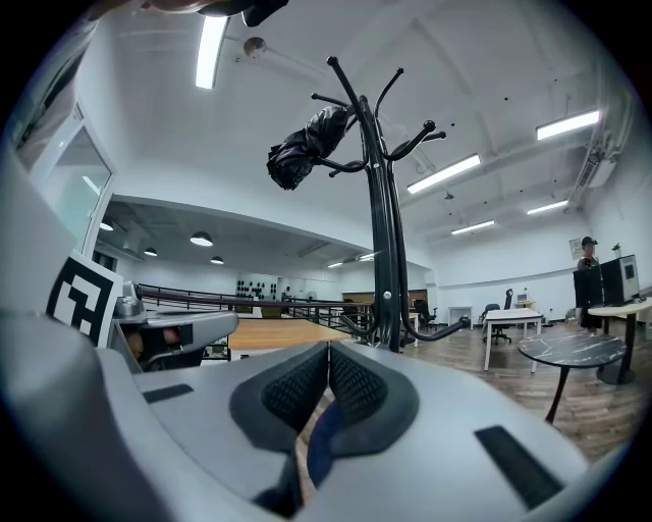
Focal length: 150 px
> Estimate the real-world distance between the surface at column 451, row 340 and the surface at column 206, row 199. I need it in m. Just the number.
5.70
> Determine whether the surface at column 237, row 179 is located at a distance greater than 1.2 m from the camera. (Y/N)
Y
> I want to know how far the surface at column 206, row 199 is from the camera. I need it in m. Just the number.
1.69
